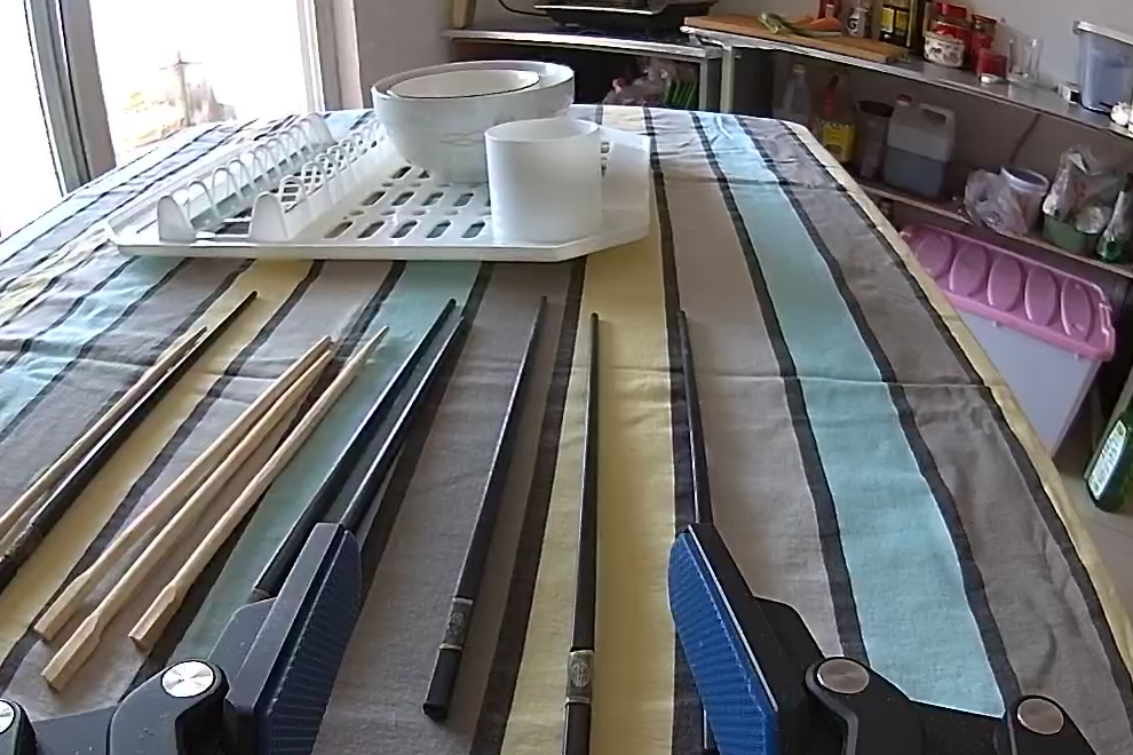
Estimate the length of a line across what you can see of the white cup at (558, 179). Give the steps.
True size ≈ 6.5 cm
Edge pixels: (490, 186), (601, 176)
Apparent size = √((601 − 490)² + (186 − 176)²) = 111 px
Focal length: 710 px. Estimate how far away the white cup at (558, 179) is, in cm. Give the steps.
Depth = focal length × true size ÷ apparent size = 710 × 6.5 ÷ 111 = 41.6 cm
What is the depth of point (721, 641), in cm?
8.8
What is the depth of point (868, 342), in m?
0.326
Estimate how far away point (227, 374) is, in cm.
32.0
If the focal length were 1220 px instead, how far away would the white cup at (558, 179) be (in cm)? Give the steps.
Depth = focal length × true size ÷ apparent size = 1220 × 6.5 ÷ 111 = 71.4 cm
